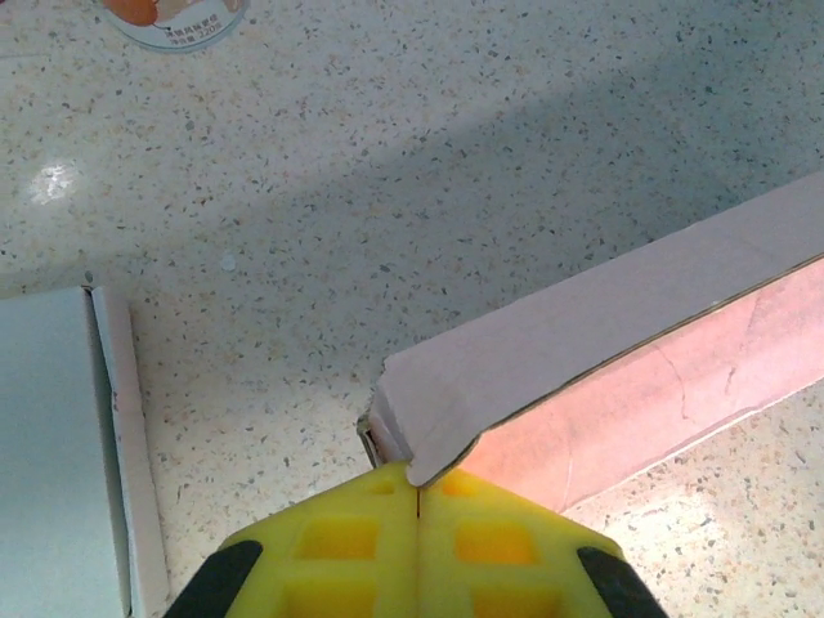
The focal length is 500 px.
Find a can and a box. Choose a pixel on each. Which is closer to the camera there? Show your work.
Can: at (161, 25), depth ≈ 22.7 cm
Box: at (81, 543), depth ≈ 18.4 cm
Depths: 18.4 < 22.7
Answer: box
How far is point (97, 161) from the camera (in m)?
0.237
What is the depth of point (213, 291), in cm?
23.0
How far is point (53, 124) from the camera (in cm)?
23.9
